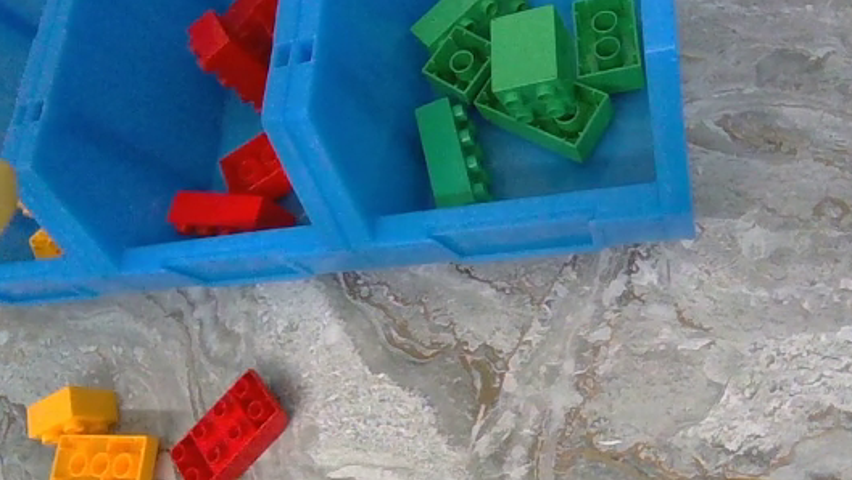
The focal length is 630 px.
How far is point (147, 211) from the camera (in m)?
0.354
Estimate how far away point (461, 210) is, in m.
0.278
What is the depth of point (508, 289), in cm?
32.0
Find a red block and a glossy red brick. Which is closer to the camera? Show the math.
Red block: pixel (247, 419), depth ≈ 32.4 cm
Glossy red brick: pixel (253, 169), depth ≈ 36.8 cm
Compare the depths: 32.4 < 36.8
Closer to the camera: red block
